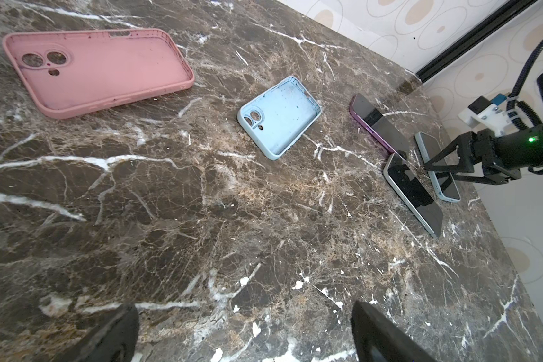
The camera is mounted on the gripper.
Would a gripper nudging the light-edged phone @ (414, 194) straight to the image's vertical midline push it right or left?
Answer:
left
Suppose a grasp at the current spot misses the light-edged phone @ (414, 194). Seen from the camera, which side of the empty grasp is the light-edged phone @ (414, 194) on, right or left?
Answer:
right
